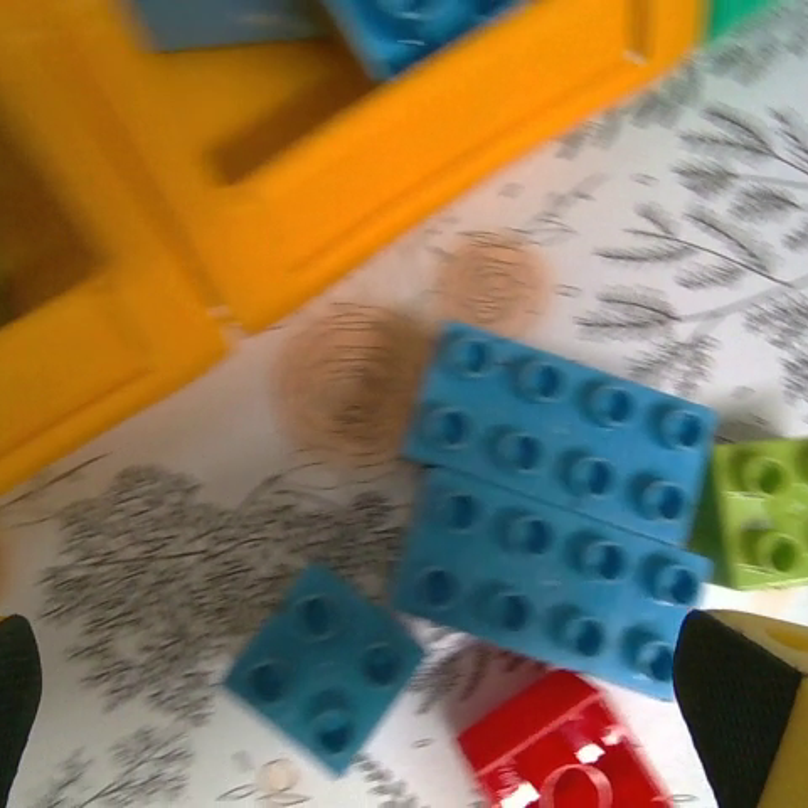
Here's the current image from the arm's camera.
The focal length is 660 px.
Shove the lime brick @ 780,520 toward the blue brick @ 330,660: does it go left or right in this picture?
Left.

Would a block dropped immediately to the image-left of the blue brick @ 330,660 crowd the space between the blue brick @ 330,660 and the lime brick @ 780,520?
No.

